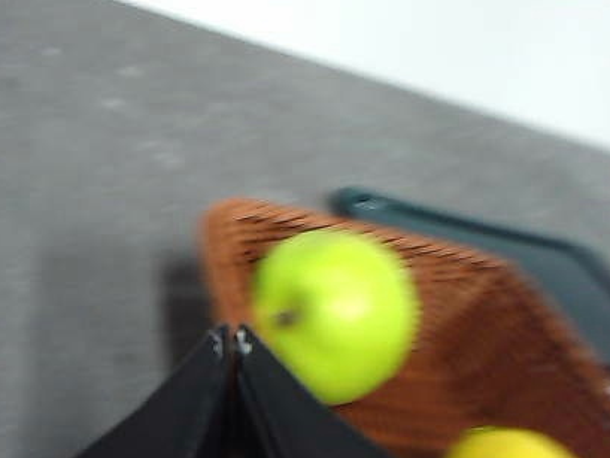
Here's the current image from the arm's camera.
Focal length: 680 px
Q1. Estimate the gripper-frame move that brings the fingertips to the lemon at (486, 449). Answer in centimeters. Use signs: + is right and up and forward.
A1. [9.4, -9.8, 8.9]

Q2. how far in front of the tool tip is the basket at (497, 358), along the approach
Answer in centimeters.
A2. 19.0

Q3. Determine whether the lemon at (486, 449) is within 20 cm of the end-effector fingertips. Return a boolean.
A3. true

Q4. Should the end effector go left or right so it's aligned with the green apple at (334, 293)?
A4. right

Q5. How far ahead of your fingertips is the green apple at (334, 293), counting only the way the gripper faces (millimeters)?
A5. 120

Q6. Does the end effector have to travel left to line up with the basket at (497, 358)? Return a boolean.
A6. false

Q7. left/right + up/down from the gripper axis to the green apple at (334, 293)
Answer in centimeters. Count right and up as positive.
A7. [4.0, -5.0]

